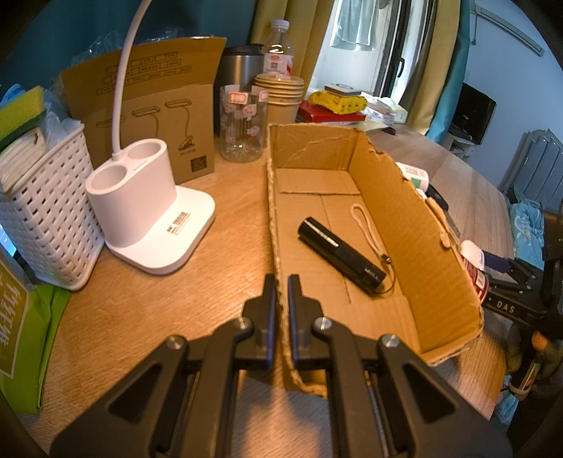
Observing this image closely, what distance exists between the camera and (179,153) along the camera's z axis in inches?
8.64

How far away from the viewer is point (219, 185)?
0.247 m

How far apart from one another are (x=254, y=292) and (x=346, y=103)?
1.395ft

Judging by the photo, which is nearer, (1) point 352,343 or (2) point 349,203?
(1) point 352,343

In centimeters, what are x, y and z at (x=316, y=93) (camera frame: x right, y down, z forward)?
(8.3, -30.3, 41.7)

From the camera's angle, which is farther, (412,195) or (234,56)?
(234,56)

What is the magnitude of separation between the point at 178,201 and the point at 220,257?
3.08 inches

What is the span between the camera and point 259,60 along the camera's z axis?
0.269 metres

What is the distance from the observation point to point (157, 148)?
0.173 meters

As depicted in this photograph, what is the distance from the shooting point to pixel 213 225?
203 mm

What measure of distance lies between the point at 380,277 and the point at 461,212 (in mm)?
278

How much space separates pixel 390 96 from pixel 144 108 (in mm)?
1234

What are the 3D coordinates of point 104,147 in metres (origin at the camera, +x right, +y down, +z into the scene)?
(-0.176, -0.081, 0.152)

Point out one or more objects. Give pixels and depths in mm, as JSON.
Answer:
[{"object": "black flashlight", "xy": [339, 255], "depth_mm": 174}]

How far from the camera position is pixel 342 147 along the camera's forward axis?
10.32 inches

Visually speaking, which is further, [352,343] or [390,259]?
[390,259]

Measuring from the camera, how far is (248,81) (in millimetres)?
280

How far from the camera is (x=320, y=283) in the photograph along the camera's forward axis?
0.559 ft
